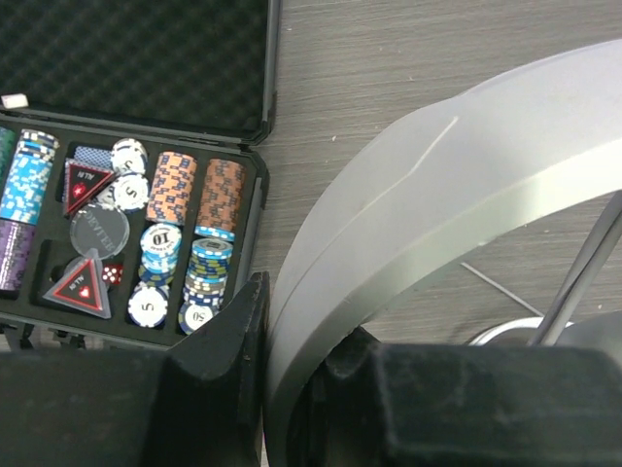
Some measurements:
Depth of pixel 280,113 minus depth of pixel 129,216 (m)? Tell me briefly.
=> Pixel 280,113 sits 0.068 m further back.
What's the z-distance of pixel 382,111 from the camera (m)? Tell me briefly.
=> 0.478 m.
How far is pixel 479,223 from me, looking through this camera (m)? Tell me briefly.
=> About 0.064 m.
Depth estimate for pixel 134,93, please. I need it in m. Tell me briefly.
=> Maybe 0.423 m.
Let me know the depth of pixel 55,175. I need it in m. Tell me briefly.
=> 0.423 m or so.
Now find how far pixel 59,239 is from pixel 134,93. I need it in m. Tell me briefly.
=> Somewhere around 0.168 m.
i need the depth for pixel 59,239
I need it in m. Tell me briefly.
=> Close to 0.414 m.
